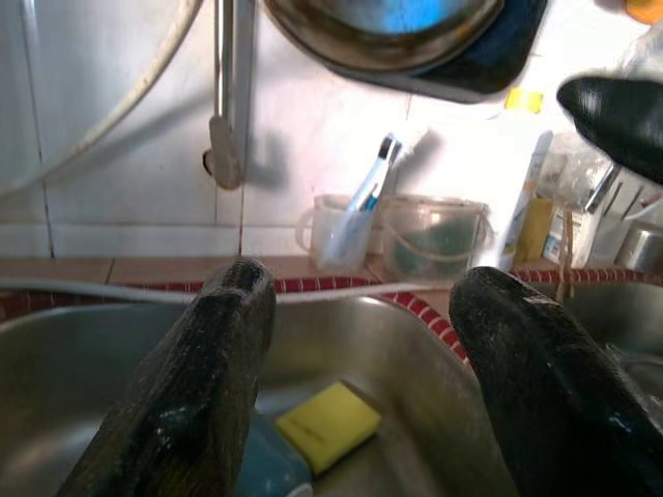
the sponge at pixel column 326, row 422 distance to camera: 44 cm
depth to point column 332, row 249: 46 cm
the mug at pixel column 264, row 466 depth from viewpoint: 34 cm
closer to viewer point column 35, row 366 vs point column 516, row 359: Point column 516, row 359
